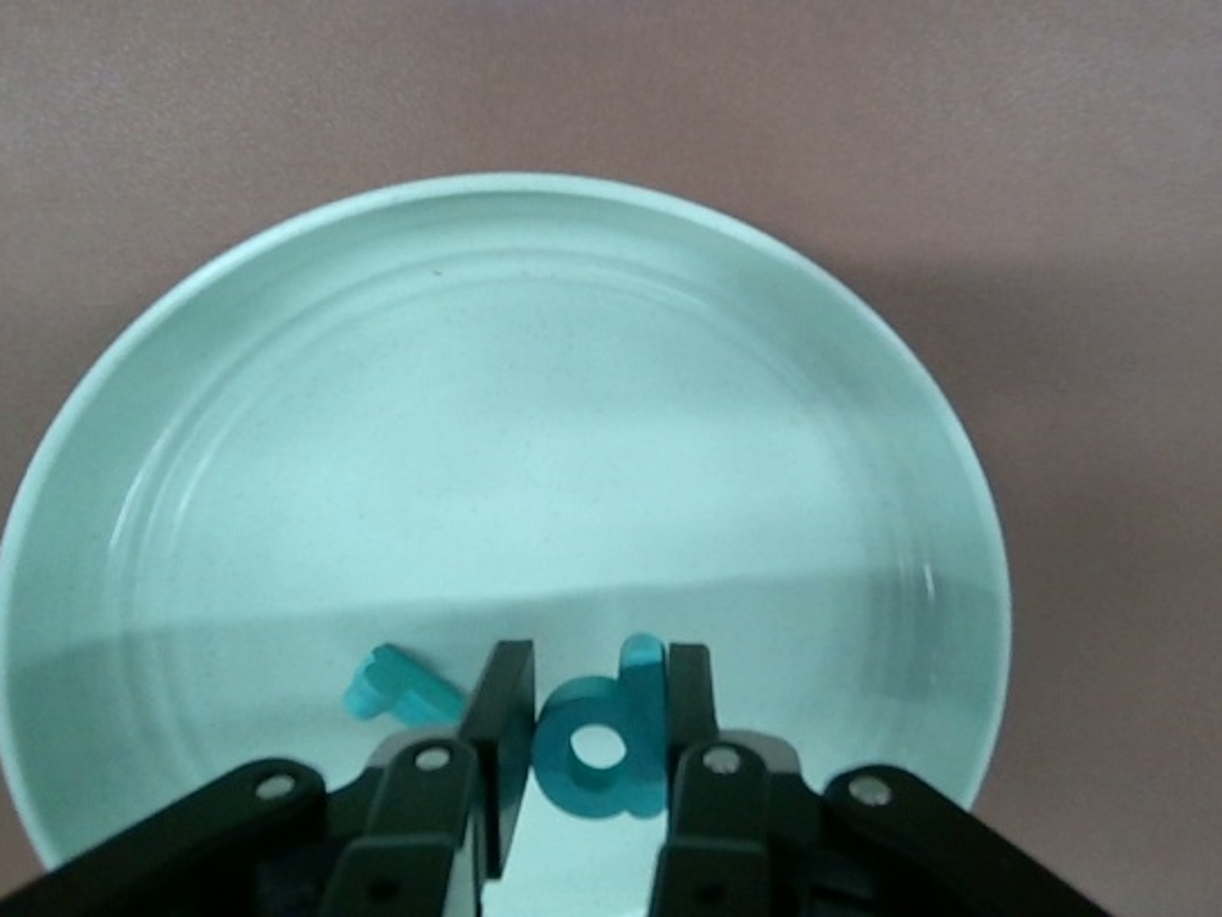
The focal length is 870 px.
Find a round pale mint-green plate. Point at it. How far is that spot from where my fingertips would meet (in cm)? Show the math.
Where the fingertips would meet: pixel (604, 697), depth ≈ 16.4 cm
Round pale mint-green plate: pixel (454, 416), depth ≈ 18.2 cm
Forward = object depth - fingertip depth = 18.2 - 16.4 = 1.8 cm
Right of the fingertips ≈ -3.2 cm
Down from the fingertips ≈ -5.2 cm
Total distance = sqrt(forward^2 + right^2 + down^2) = sqrt(1.8^2 + (-3.2)^2 + (-5.2)^2) = 6.4 cm
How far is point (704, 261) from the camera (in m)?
0.168
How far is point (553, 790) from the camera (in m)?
0.149
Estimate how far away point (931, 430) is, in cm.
17.3
